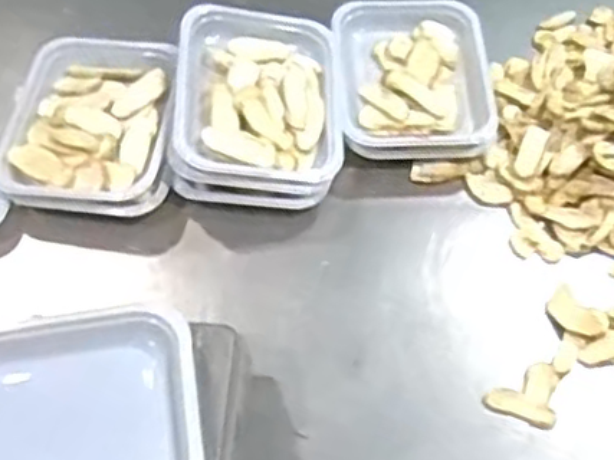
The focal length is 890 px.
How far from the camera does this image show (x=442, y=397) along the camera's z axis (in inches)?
22.97

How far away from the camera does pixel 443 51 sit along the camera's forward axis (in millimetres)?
699

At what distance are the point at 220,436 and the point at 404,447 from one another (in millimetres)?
141

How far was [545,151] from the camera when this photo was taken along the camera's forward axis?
662 mm

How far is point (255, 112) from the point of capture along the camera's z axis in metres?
0.643

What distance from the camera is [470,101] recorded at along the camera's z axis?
0.676 m

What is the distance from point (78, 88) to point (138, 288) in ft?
0.546

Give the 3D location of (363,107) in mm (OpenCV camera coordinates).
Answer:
(43, -94, 682)

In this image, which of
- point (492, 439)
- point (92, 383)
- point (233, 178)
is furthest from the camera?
point (233, 178)

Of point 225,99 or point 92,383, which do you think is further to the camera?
point 225,99

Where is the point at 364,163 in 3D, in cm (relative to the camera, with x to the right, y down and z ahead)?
(4.4, -5.1, 67.7)

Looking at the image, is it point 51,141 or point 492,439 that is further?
point 51,141

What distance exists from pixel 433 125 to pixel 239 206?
15.5 cm

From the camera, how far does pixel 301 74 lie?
0.673m

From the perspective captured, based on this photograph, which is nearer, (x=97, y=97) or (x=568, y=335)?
(x=568, y=335)

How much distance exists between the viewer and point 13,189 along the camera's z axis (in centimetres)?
64.2

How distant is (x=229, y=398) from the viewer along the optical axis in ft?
1.674

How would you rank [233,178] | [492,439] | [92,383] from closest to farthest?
1. [92,383]
2. [492,439]
3. [233,178]

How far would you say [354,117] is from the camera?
670 millimetres

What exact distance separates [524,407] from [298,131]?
9.83 inches

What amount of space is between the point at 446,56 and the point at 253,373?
29.3cm

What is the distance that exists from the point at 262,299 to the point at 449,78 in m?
0.228

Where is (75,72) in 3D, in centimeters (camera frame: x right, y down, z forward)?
(-17.4, -11.9, 69.7)
